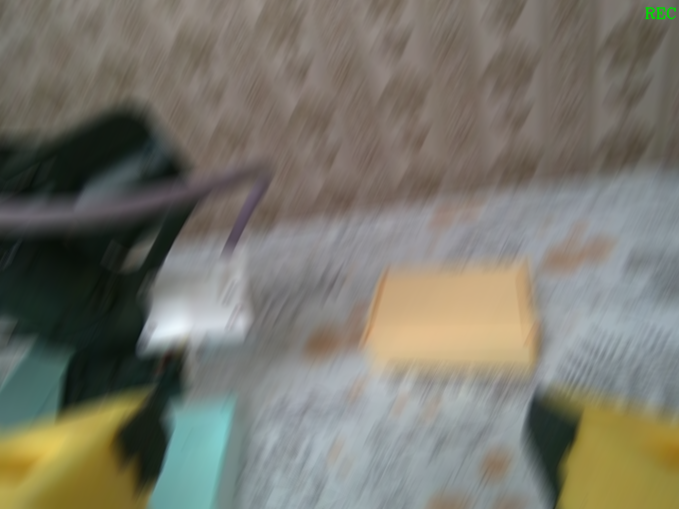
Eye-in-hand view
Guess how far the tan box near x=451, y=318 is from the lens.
15.0 in.
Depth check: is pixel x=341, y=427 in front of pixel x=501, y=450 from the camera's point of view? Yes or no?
No.
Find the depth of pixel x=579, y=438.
3.0 in.
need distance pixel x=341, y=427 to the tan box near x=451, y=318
5.5 in.
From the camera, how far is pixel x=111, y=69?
25.1 in.
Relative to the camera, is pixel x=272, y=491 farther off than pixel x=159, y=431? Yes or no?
Yes.
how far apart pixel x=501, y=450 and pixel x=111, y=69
28.5 in.
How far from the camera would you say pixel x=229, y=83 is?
24.4 in.
